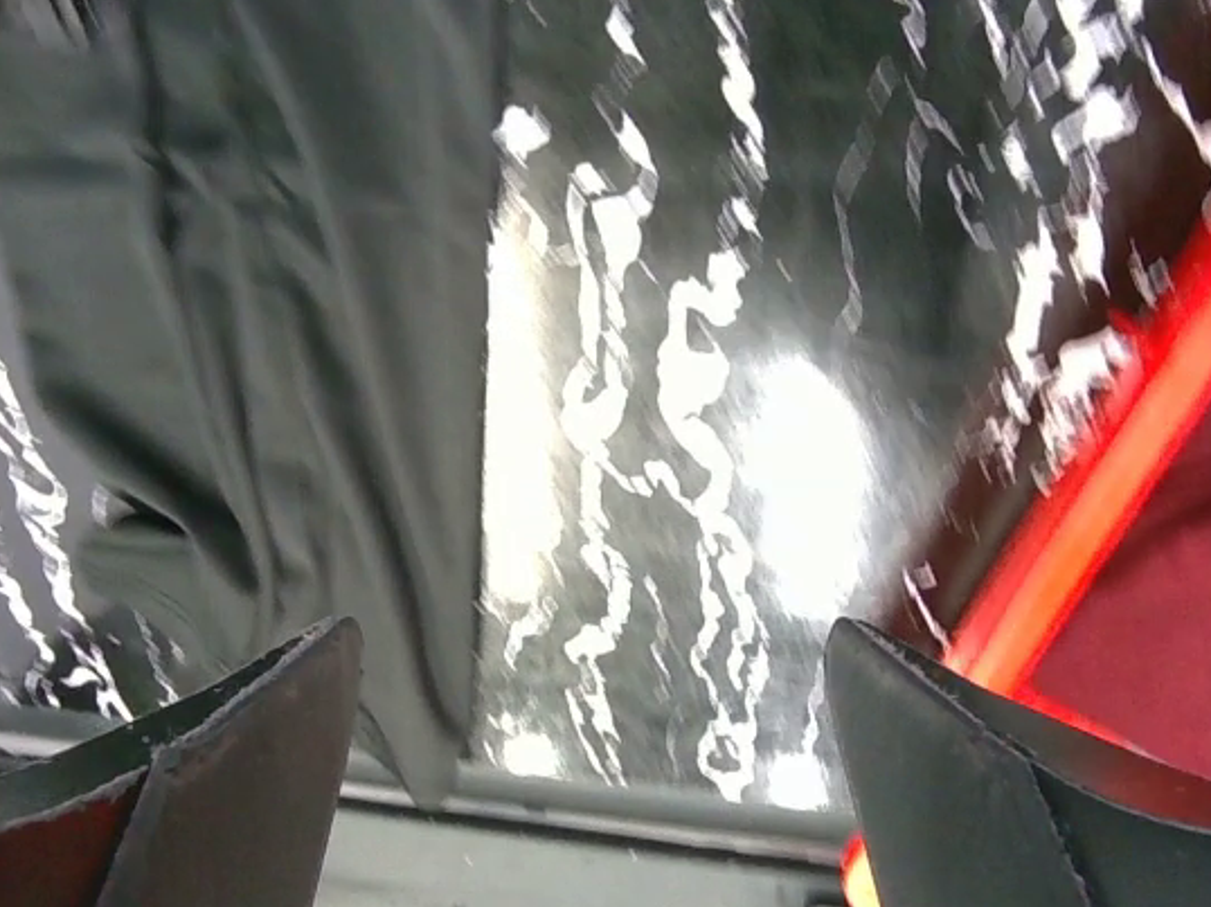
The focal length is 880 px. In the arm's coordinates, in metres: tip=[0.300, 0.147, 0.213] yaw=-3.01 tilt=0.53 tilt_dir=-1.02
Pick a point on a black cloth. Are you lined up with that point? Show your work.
Black cloth: at (239, 190)
Spot straight below the gripper: (722, 376)
Error right in the picture ≈ -0.192 m
Error up in the picture ≈ 0.068 m
Picture right, in the arm's axes = (cos(yaw), sin(yaw)) = (cos(-3.01), sin(-3.01)) = (-0.991, -0.131)
Picture up, in the arm's axes = (-sin(yaw), cos(yaw)) = (0.131, -0.991)
Move = error right × picture right + error up × picture up = -0.192 × (-0.991, -0.131) + 0.068 × (0.131, -0.991) = (0.199, -0.042) m
Target = tip + move = (0.300, 0.147) + (0.199, -0.042) = (0.499, 0.105) m
Length of the move = √(0.199² + (-0.042)²) = 0.203 m
Lined up (within 0.02 m)? 0.203 ≥ 0.02, so no
